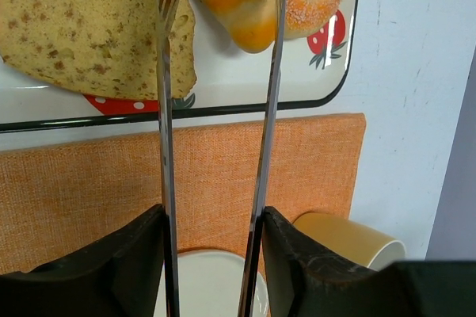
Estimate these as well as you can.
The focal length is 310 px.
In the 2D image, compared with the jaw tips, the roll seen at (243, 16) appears higher.
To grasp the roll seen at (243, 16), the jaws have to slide right.
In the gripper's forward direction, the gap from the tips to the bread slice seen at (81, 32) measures 9.0 cm.
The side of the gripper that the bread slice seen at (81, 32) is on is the left.
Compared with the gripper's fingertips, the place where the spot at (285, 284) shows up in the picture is lower.
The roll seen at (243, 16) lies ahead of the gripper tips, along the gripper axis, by 13.4 cm.
